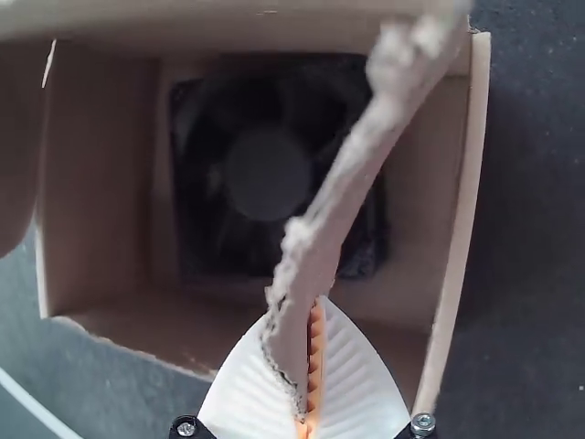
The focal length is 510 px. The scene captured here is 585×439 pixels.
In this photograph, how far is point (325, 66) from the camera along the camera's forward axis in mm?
218

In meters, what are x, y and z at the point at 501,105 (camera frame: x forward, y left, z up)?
(0.212, -0.094, 0.058)

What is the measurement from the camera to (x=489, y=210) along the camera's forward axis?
22.2 centimetres

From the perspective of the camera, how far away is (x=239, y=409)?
115mm

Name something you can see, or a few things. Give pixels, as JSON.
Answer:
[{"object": "fan", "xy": [264, 174]}]

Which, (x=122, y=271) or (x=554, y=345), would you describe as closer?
(x=554, y=345)

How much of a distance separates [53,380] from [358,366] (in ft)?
1.137

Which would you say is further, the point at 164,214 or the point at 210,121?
the point at 164,214

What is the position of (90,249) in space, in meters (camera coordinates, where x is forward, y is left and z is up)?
(0.254, 0.114, -0.010)

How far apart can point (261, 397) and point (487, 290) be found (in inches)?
5.92

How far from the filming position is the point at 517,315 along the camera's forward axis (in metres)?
0.224

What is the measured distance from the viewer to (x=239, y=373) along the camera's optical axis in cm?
12.3

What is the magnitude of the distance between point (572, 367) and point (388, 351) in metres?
0.102

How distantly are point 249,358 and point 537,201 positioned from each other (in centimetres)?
15.8

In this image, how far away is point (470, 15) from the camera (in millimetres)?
206

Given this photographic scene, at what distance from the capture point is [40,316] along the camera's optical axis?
0.358 m

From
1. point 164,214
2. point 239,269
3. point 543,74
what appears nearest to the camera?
point 543,74

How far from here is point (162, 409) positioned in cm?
32.1
